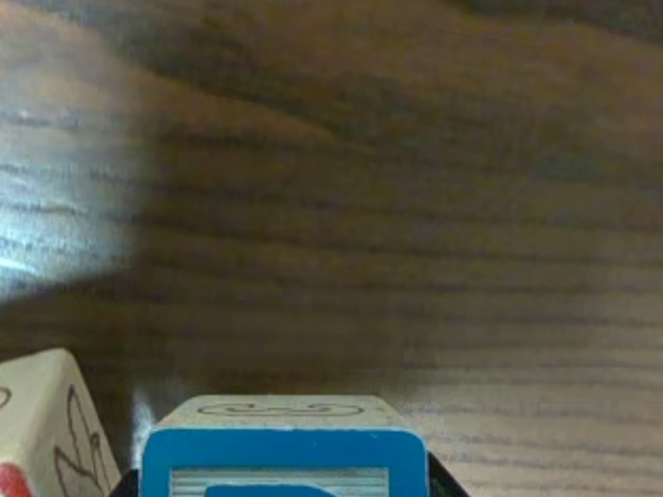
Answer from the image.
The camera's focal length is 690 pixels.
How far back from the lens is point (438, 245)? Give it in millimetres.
107 mm
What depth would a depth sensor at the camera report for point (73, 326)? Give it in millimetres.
99 mm
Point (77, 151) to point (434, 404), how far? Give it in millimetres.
68 mm
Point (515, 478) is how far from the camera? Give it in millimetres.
120 mm
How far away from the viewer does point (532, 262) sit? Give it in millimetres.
110 mm
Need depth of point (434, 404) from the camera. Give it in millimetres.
114 mm
